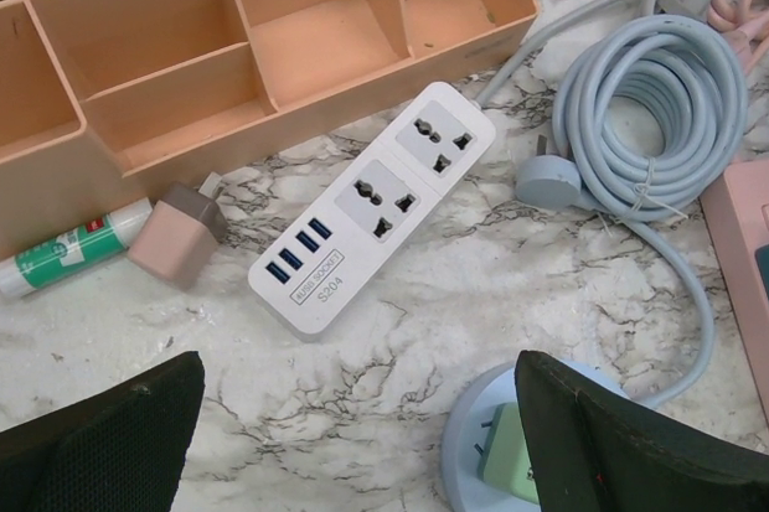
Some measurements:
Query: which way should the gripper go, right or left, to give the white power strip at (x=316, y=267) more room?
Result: right
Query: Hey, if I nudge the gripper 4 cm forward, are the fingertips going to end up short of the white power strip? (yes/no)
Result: yes
